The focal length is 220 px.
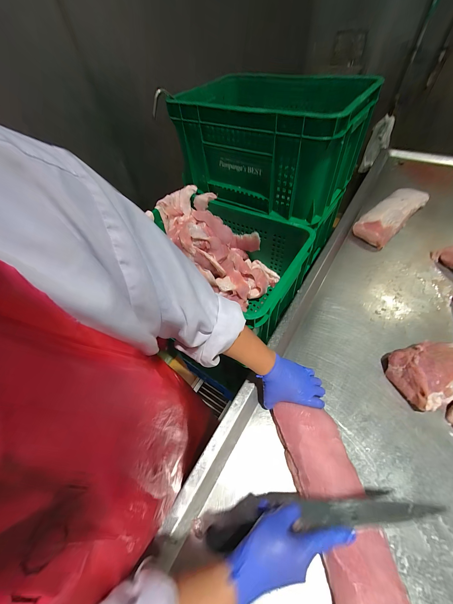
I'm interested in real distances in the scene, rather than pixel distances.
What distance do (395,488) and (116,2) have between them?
53.36 inches

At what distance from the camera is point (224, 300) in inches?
16.36

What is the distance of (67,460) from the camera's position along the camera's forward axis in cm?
19.9

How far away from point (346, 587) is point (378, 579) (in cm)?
5.0

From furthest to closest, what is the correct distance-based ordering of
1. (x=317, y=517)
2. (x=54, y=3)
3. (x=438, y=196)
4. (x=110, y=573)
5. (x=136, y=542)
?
(x=438, y=196) > (x=54, y=3) > (x=317, y=517) > (x=136, y=542) > (x=110, y=573)

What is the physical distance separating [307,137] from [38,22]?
758 millimetres

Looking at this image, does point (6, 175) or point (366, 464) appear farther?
point (366, 464)

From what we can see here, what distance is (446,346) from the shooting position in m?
0.550

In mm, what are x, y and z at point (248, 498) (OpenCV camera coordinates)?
(43, 377, 425)

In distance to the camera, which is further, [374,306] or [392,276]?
[392,276]

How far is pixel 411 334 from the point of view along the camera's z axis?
2.025 feet

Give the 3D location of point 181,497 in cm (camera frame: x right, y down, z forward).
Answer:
(-8.4, 36.9, 41.8)

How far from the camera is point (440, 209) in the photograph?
1385mm

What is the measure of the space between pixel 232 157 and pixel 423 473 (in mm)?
865

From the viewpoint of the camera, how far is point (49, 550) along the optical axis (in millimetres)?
180

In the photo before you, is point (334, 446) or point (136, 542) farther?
point (334, 446)

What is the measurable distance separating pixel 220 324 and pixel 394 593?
1.563 ft

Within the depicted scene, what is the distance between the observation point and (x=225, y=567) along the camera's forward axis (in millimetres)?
273

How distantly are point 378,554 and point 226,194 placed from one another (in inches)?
34.67

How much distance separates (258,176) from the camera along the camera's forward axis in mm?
647

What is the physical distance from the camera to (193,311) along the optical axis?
0.344 m

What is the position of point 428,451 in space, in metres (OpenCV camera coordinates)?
(0.422, 0.312, 0.462)

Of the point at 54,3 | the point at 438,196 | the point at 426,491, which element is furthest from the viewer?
the point at 438,196
